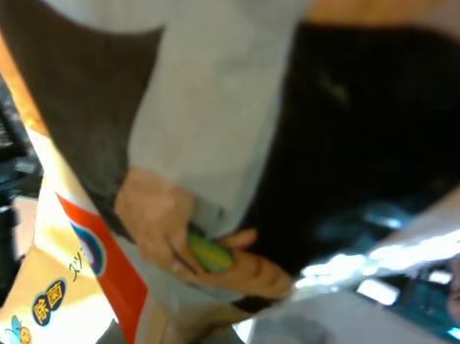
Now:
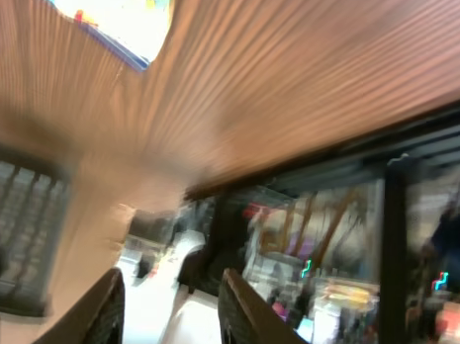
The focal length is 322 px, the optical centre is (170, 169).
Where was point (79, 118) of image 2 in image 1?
out of view
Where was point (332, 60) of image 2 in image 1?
out of view
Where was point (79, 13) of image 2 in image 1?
out of view
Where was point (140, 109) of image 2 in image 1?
out of view
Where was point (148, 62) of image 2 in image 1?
out of view
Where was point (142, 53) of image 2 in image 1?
out of view
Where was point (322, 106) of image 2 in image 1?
out of view
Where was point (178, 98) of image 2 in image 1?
out of view
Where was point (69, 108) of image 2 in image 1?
out of view
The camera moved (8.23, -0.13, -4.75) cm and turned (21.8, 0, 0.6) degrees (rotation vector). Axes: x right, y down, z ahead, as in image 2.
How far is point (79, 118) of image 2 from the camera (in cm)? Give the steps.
In image 1: out of view, so can't triangulate
Estimated depth ≈ 40.0 cm
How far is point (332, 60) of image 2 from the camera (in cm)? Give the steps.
In image 1: out of view, so can't triangulate
Estimated depth ≈ 20.5 cm
